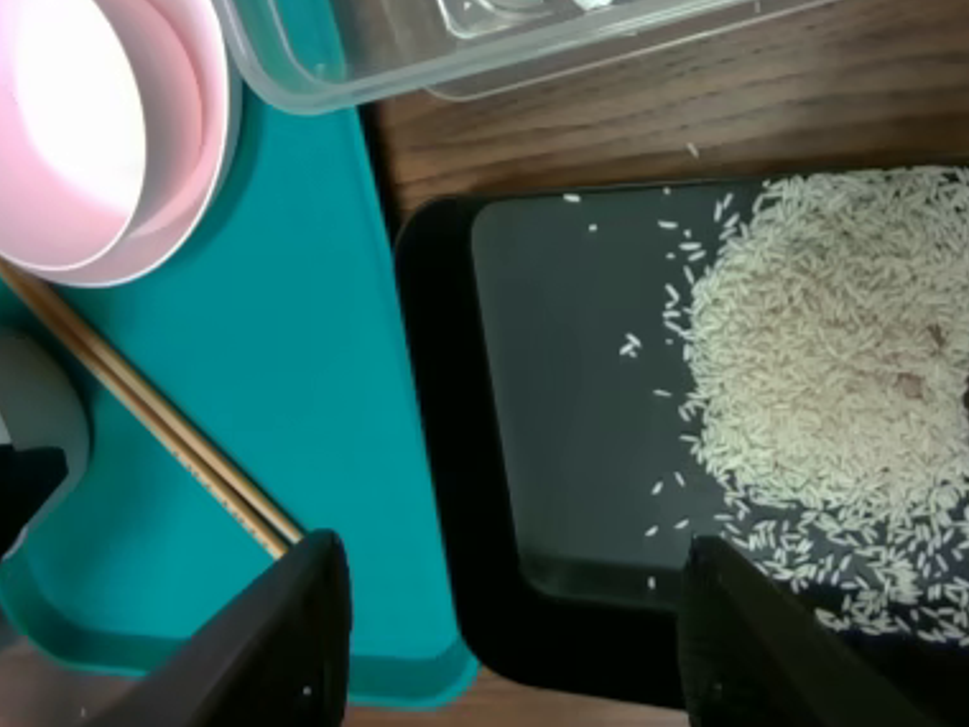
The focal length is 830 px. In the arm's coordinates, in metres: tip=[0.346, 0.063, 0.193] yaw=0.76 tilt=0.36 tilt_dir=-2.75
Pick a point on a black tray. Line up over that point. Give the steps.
Black tray: pixel (526, 286)
Going straight down, the gripper lands at: (715, 215)
Error right in the image ≈ -0.066 m
Error up in the image ≈ -0.033 m
Image right, in the arm's axes = (cos(yaw), sin(yaw)) = (cos(0.76), sin(0.76)) = (0.725, 0.689)
Image up, in the arm's axes = (-sin(yaw), cos(yaw)) = (-0.689, 0.725)
Move = error right × image right + error up × image up = -0.066 × (0.725, 0.689) + (-0.033) × (-0.689, 0.725) = (-0.025, -0.069) m
Target = tip + move = (0.346, 0.063) + (-0.025, -0.069) = (0.321, -0.006) m
Length of the move = √((-0.025)² + (-0.069)²) = 0.073 m
Lined up before moving (within 0.02 m)? 0.073 ≥ 0.02, so no
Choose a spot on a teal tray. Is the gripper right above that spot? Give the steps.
Teal tray: pixel (258, 330)
Going straight down, the gripper lands at: (715, 215)
Error right in the image ≈ -0.187 m
Error up in the image ≈ -0.068 m
Image right, in the arm's axes = (cos(yaw), sin(yaw)) = (cos(0.76), sin(0.76)) = (0.725, 0.689)
Image up, in the arm's axes = (-sin(yaw), cos(yaw)) = (-0.689, 0.725)
Move = error right × image right + error up × image up = -0.187 × (0.725, 0.689) + (-0.068) × (-0.689, 0.725) = (-0.089, -0.178) m
Target = tip + move = (0.346, 0.063) + (-0.089, -0.178) = (0.257, -0.115) m
Length of the move = √((-0.089)² + (-0.178)²) = 0.199 m
Lined up (within 0.02 m)? 0.199 ≥ 0.02, so no
